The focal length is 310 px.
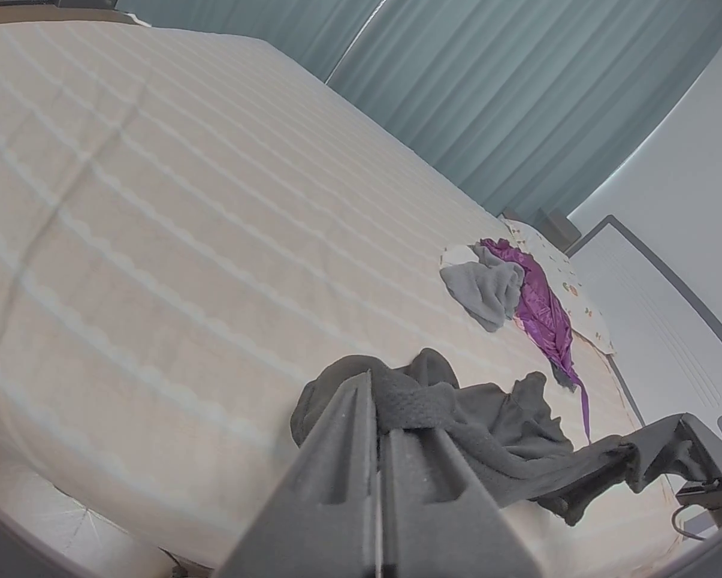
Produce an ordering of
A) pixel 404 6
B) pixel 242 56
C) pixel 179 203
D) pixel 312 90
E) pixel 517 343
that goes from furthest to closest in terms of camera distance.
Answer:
pixel 404 6
pixel 312 90
pixel 242 56
pixel 517 343
pixel 179 203

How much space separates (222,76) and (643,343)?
5.532 feet

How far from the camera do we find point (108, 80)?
1.170 feet

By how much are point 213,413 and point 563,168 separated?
2.02 metres

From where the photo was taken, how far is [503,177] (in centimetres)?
164.8

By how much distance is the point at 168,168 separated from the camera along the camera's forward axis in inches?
14.13

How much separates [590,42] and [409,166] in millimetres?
1309

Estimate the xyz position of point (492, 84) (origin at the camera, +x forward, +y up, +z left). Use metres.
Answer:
(1.318, 1.056, -0.699)

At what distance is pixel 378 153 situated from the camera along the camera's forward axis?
3.180 feet

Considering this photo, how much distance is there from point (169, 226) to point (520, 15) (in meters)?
1.80

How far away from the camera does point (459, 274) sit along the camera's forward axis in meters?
0.64

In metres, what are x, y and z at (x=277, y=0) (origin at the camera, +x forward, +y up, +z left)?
(1.185, 1.498, 0.481)

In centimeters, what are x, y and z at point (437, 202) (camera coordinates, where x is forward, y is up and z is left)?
(100.5, 28.7, -26.1)

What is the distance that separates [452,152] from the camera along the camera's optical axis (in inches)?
63.01

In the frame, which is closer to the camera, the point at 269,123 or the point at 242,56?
the point at 269,123

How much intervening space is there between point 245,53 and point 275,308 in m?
1.01

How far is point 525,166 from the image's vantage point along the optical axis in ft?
5.18

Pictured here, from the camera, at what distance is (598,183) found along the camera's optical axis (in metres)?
1.55

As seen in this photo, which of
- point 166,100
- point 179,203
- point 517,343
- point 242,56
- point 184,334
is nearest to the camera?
point 184,334

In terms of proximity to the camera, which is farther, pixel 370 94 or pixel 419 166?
pixel 370 94

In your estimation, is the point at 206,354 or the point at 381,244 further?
the point at 381,244

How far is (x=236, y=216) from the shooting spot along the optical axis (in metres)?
0.40

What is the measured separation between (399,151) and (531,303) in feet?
2.58
